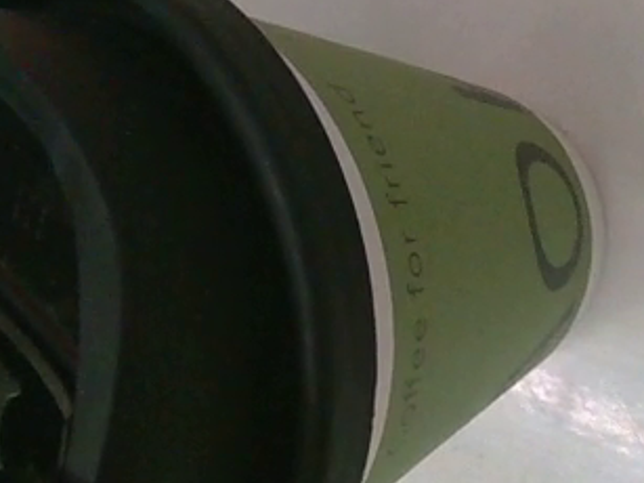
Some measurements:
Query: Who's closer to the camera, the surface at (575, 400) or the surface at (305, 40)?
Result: the surface at (305, 40)
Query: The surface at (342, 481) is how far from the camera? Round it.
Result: Somewhere near 0.09m.
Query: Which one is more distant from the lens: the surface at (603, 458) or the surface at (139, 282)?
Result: That would be the surface at (603, 458).
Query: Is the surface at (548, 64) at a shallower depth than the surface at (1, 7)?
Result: No.
